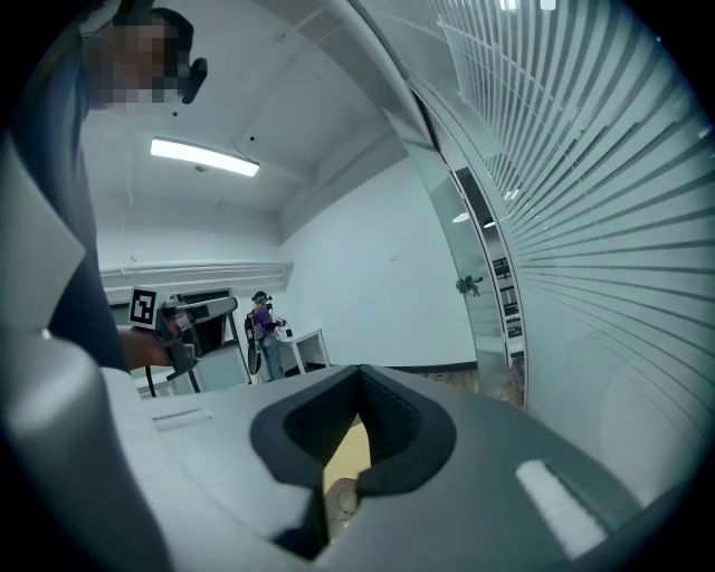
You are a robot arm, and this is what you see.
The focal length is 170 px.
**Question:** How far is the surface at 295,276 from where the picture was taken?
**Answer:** Approximately 284.0cm

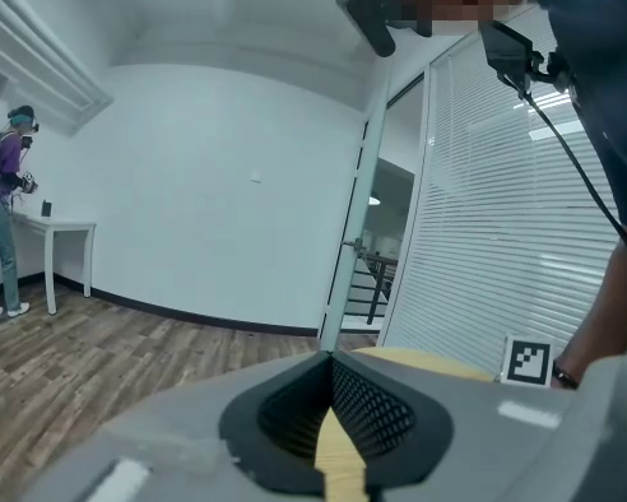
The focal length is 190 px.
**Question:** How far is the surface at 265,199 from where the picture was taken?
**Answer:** Approximately 160.1cm

